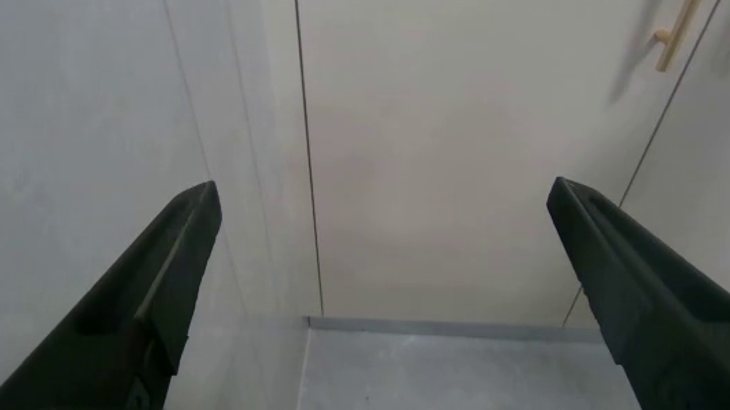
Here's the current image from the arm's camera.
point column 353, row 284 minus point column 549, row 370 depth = -13cm
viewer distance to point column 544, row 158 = 55cm
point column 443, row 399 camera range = 77cm
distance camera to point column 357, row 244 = 66cm
